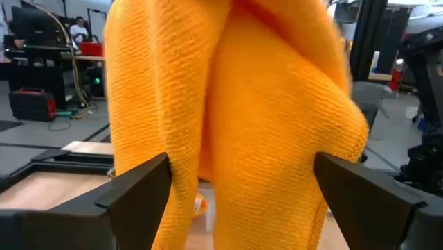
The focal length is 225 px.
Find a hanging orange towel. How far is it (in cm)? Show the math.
Pixel: (235, 104)
Edge pixels: (110, 125), (367, 125)
Apparent size = 367 - 110 = 257 px
True size ≈ 12.3 cm
Distance = focal length × true size / apparent size = 225 × 12.3 / 257 = 10.8 cm
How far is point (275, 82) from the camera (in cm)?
10.3
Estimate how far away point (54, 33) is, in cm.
341.9
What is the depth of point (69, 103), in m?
3.695
